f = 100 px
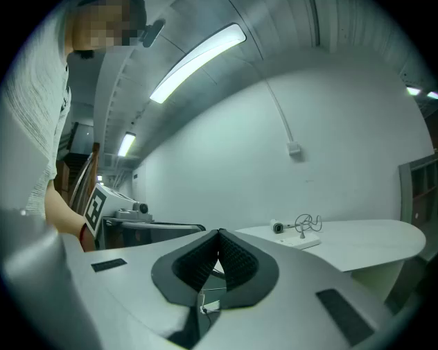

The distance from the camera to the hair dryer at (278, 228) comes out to 59 cm.
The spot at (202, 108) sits 133 cm from the camera.
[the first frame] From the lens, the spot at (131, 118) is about 153 cm away.
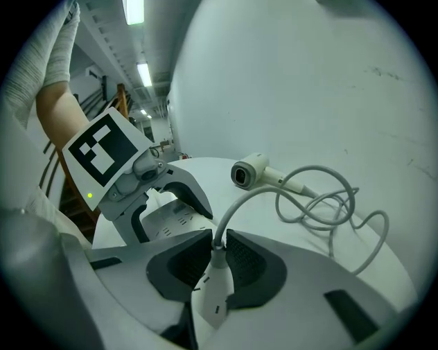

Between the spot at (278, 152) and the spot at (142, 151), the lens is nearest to the spot at (142, 151).
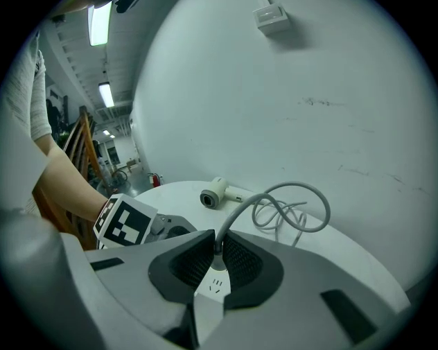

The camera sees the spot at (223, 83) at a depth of 31 cm.
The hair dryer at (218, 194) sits 34 cm from the camera.
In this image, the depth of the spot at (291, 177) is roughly 28 cm.
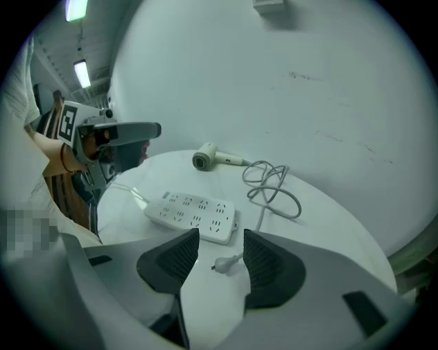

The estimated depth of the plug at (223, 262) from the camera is 16 cm.
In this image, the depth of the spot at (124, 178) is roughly 41 cm.
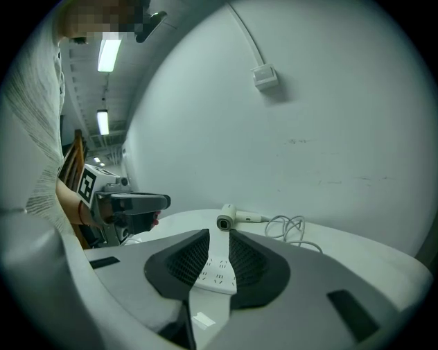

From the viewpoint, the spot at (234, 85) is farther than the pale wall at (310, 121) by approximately 12 cm.
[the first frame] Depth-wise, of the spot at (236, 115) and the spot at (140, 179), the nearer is the spot at (236, 115).
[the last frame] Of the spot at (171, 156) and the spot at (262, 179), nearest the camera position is the spot at (262, 179).
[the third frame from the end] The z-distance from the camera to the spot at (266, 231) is 25 cm.
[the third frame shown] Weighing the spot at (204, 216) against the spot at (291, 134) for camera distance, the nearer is the spot at (291, 134).
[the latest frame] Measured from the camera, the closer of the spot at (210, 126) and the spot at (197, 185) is the spot at (210, 126).
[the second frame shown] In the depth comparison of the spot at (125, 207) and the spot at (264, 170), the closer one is the spot at (125, 207).
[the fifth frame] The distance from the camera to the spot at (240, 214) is 43 cm.
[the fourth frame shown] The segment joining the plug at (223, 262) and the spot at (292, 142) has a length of 38 cm.
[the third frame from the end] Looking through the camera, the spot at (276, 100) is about 23 cm away.
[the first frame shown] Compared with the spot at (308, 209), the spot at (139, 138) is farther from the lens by 155 cm.
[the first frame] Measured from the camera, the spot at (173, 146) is 165 cm away.
